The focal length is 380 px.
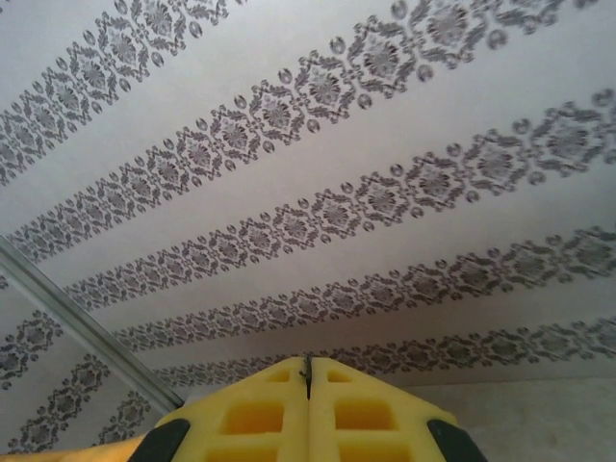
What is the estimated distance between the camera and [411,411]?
66 mm

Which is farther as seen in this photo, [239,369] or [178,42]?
[239,369]

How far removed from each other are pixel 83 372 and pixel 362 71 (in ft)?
2.617

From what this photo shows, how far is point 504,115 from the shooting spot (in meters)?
0.333

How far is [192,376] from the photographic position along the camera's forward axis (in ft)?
2.696

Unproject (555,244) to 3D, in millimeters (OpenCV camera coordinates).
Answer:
(259, 10, 392)

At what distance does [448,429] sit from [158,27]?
433 mm

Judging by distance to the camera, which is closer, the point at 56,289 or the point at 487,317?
the point at 487,317

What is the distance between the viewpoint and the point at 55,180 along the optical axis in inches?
22.01

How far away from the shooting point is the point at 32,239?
0.671 metres

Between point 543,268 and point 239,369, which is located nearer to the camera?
point 543,268

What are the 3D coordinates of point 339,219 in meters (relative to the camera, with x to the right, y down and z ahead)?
(0.037, -0.018, 0.455)

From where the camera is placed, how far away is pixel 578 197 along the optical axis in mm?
356

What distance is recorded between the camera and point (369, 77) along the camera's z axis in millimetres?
347

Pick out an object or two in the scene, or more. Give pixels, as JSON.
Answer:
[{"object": "shirt", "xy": [58, 454]}]

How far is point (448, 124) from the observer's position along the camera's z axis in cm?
35.2

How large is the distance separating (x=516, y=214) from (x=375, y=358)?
0.321 metres

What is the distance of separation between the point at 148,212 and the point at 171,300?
0.631ft
